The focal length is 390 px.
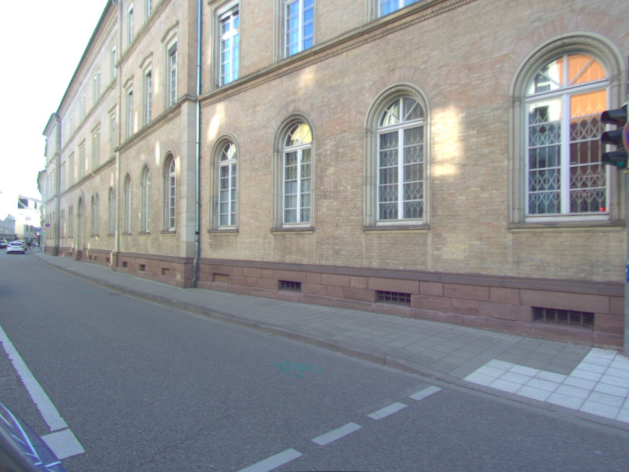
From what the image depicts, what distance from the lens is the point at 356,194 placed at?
8515 mm

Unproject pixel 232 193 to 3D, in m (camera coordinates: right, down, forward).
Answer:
(-2.48, -1.25, 12.08)

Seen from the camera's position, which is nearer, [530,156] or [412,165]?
[530,156]

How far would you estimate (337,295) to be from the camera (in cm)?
871

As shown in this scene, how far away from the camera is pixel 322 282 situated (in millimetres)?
8993

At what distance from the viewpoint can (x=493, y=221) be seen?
6.55 metres

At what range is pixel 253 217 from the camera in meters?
10.9

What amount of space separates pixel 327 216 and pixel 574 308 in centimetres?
511

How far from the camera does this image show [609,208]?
562 centimetres

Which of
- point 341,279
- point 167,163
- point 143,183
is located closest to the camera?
point 341,279

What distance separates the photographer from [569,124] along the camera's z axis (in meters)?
5.97

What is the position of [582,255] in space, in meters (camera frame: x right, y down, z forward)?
(3.98, 0.29, 5.65)

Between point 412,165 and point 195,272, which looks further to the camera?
point 195,272

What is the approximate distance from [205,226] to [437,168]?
786 cm

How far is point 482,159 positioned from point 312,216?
4.45 metres

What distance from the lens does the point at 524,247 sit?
6.18 metres

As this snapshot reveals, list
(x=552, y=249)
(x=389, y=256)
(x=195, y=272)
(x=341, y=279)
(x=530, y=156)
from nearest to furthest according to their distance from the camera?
(x=552, y=249) → (x=530, y=156) → (x=389, y=256) → (x=341, y=279) → (x=195, y=272)

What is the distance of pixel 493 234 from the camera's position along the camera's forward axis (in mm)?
6562

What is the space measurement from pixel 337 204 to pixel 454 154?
9.29ft

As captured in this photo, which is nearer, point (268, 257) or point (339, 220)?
point (339, 220)

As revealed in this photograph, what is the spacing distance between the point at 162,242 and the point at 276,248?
20.5 feet

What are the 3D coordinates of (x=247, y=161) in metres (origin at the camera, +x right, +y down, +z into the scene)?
(-1.89, -2.03, 11.10)

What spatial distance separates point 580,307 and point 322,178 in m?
5.66
